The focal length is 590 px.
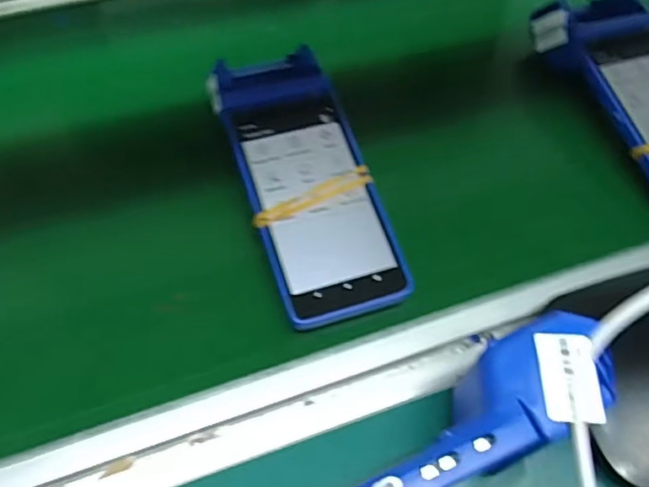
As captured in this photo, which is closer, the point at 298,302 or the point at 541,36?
the point at 298,302

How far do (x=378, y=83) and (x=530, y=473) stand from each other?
0.59m

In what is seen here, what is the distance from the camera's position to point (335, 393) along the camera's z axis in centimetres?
35.4

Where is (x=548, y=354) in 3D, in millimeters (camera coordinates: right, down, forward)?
(102, 51, 271)

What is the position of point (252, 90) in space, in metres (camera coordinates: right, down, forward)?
(-0.051, -0.109, 0.423)

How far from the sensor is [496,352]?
28.2 cm

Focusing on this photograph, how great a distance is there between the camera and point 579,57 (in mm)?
467

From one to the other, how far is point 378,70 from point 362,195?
1.486 ft

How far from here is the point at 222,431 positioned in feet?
1.12

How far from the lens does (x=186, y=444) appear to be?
337mm

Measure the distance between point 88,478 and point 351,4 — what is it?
640mm

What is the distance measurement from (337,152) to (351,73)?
0.41 metres

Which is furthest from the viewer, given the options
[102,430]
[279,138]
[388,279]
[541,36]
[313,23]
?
[313,23]

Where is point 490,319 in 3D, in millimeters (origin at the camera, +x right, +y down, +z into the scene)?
(101, 46, 360)

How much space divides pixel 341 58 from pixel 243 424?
1.831ft

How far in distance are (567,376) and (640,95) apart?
282 millimetres

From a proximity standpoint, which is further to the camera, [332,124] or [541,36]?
[541,36]

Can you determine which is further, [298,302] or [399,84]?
[399,84]

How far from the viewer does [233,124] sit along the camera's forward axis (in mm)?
412

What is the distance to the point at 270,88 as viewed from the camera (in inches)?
16.73

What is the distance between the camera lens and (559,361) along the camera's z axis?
10.61 inches

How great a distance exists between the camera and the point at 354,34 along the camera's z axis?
773 millimetres

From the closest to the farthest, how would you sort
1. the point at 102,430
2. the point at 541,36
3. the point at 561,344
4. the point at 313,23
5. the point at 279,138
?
the point at 561,344 → the point at 102,430 → the point at 279,138 → the point at 541,36 → the point at 313,23
